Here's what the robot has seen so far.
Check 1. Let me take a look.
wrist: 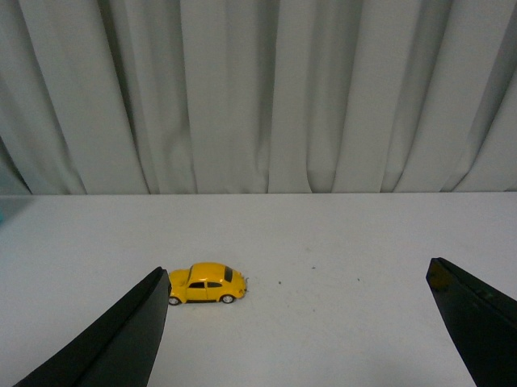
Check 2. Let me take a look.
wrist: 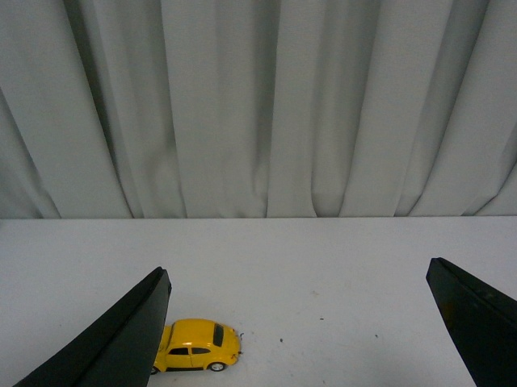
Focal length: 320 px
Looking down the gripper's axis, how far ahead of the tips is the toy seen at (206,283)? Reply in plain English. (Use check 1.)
About 0.201 meters along the axis.
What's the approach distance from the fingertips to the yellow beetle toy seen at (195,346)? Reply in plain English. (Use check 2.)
Around 0.120 meters to go.
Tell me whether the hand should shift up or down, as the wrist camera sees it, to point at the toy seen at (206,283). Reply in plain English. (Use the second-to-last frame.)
Looks like down.
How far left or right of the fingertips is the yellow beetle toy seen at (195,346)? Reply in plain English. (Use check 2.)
Maybe 0.069 meters to the left.
